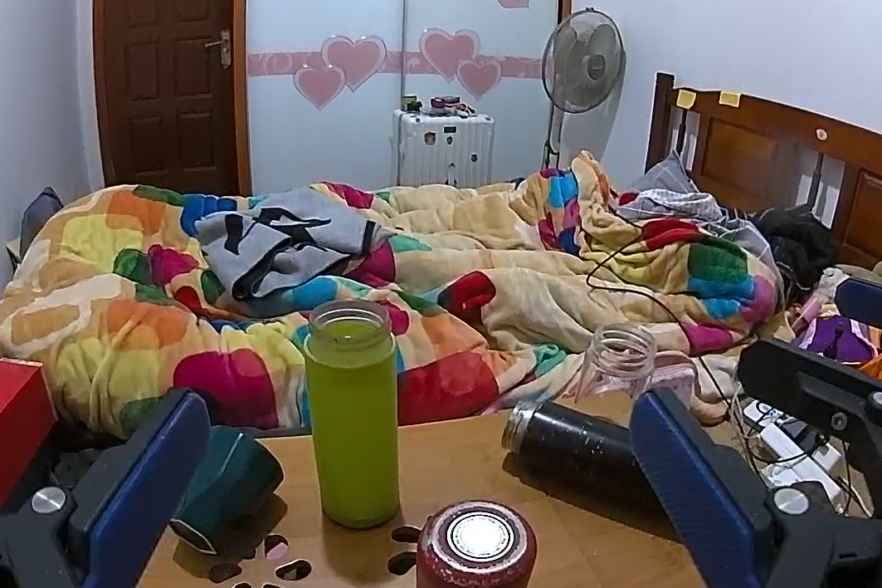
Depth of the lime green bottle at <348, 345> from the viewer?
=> 30.9 cm.
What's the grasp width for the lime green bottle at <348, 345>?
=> 5.9 cm.
